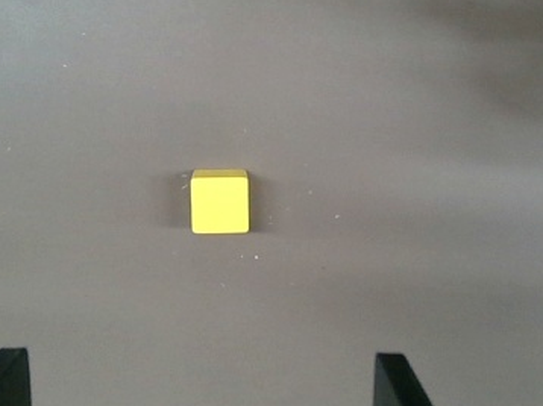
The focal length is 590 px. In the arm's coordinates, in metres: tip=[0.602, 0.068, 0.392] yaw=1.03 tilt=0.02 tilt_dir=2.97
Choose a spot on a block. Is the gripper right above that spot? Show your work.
Block: pixel (220, 202)
Going straight down, the gripper lands at: (232, 182)
Gap right in the picture ≈ -0.010 m
Gap up in the picture ≈ -0.018 m
Picture right, in the arm's axes = (cos(yaw), sin(yaw)) = (cos(1.03), sin(1.03)) = (0.515, 0.857)
Picture up, in the arm's axes = (-sin(yaw), cos(yaw)) = (-0.857, 0.515)
Move = gap right × picture right + gap up × picture up = -0.010 × (0.515, 0.857) + (-0.018) × (-0.857, 0.515) = (0.010, -0.018) m
Goal = tip + move = (0.602, 0.068) + (0.010, -0.018) = (0.612, 0.050) m
Distance to move = √(0.010² + (-0.018)²) = 0.021 m
Lined up (within 0.02 m)? 0.021 ≥ 0.02, so no
